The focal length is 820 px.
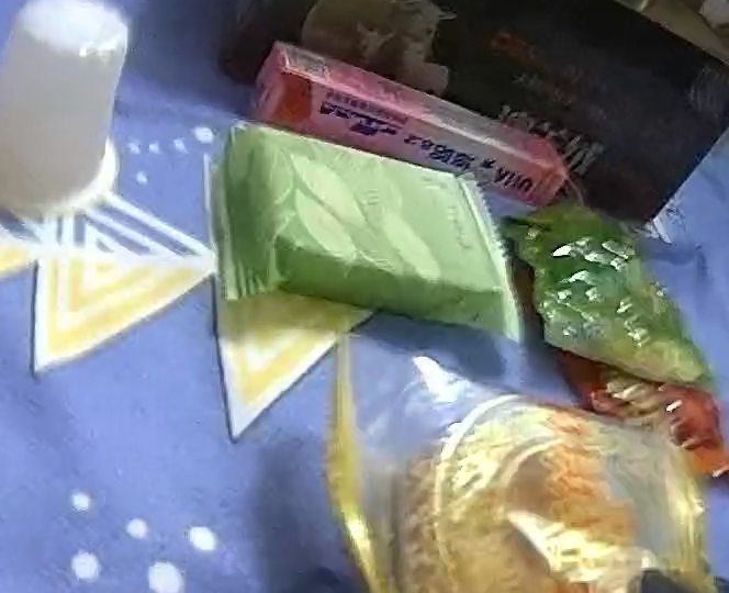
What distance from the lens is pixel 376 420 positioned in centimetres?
16.1

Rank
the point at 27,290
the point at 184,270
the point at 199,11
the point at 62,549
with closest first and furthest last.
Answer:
the point at 62,549 < the point at 27,290 < the point at 184,270 < the point at 199,11

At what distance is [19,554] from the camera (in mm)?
134

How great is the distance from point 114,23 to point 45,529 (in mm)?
119

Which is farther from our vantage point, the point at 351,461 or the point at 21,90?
the point at 21,90

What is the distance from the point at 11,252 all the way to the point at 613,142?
236mm

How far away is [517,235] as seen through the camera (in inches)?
11.10

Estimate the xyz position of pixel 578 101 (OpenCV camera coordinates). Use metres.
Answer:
(0.081, -0.077, 0.305)

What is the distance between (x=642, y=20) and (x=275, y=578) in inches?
9.30

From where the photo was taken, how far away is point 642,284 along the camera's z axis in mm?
284

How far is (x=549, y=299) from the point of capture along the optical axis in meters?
0.256

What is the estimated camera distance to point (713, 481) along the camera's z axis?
0.244m

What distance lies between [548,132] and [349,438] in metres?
0.199

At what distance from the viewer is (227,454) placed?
0.561ft

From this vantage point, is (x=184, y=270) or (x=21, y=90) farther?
(x=184, y=270)

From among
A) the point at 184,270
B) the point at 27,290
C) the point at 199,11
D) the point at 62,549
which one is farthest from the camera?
the point at 199,11

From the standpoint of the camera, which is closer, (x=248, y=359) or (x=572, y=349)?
(x=248, y=359)

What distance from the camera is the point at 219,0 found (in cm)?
32.7

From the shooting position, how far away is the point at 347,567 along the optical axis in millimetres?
162

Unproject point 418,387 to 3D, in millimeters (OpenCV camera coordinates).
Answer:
(11, 18, 166)

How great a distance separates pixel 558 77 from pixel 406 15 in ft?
0.210

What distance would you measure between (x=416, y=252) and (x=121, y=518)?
10.9 centimetres

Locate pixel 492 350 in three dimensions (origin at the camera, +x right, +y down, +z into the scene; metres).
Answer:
(0.037, 0.016, 0.238)
